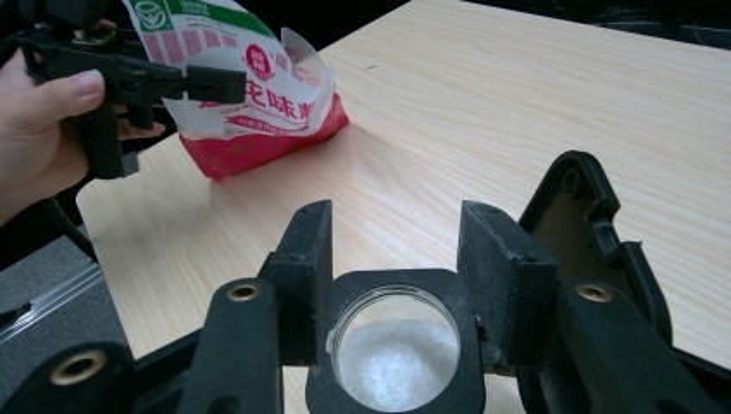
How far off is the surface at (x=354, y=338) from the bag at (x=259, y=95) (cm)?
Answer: 20.6 centimeters
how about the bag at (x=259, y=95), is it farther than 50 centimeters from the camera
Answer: No
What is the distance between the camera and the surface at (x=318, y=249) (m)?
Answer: 0.080 meters
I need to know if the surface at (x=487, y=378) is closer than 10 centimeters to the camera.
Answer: No
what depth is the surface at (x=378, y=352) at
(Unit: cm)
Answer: 18.5 centimeters
